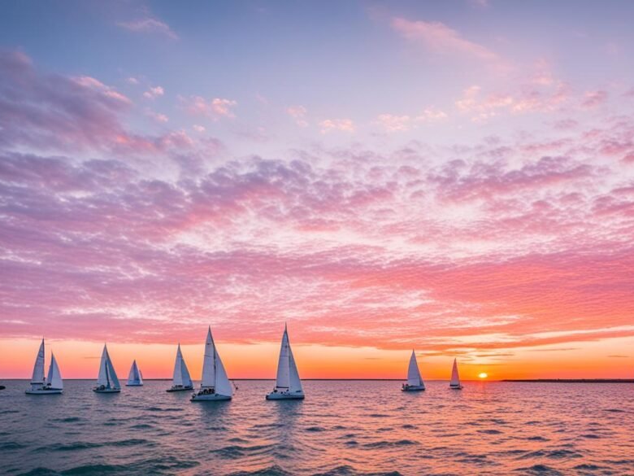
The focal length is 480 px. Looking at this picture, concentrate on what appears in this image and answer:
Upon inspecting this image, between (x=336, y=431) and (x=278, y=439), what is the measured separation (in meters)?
9.09

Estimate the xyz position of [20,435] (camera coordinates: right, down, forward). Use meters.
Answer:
(-32.91, 22.17, 56.69)

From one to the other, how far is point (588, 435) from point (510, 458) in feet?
64.7

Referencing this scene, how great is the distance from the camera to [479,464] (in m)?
38.1

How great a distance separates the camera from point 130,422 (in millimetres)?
69641

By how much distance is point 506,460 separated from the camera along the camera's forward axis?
128 ft

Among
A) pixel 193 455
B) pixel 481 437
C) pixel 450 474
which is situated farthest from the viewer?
pixel 481 437

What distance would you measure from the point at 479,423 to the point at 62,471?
171 ft

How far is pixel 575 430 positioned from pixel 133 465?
50689 millimetres

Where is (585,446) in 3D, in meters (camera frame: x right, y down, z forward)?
(26.30, 20.42, 45.55)

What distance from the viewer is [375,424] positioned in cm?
6678

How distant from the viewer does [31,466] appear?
39.9 metres

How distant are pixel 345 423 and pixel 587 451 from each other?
1314 inches

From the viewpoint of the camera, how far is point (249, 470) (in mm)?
37028

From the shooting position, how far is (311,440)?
2006 inches

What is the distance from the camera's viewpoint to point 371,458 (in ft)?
133

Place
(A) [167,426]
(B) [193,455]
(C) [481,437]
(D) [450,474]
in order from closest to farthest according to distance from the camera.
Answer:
(D) [450,474]
(B) [193,455]
(C) [481,437]
(A) [167,426]

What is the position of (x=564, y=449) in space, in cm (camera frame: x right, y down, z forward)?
(2315, 1980, 4365)

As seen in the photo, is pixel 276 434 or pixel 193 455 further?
pixel 276 434

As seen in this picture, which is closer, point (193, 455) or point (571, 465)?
point (571, 465)

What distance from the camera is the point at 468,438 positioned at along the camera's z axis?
52381 mm

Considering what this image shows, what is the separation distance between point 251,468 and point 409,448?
1577cm

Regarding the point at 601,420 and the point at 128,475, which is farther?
the point at 601,420
